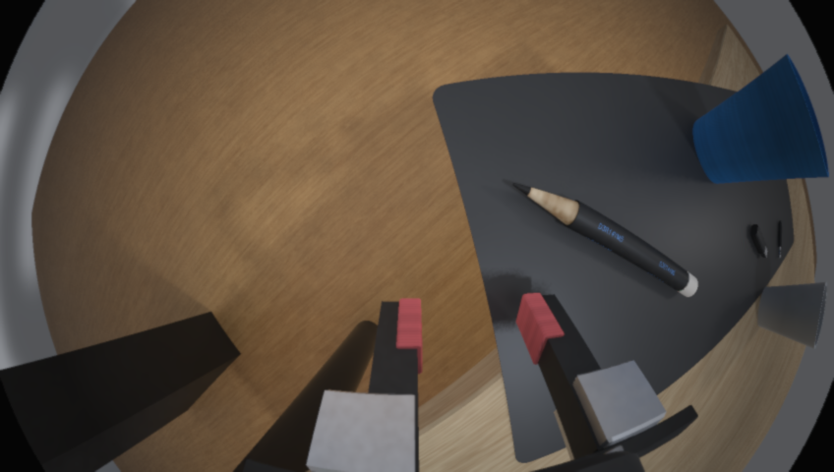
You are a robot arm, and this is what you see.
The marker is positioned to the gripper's right.
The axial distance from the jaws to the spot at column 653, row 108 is 6 centimeters.
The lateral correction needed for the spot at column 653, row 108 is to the right.
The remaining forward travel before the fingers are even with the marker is 1 centimeter.
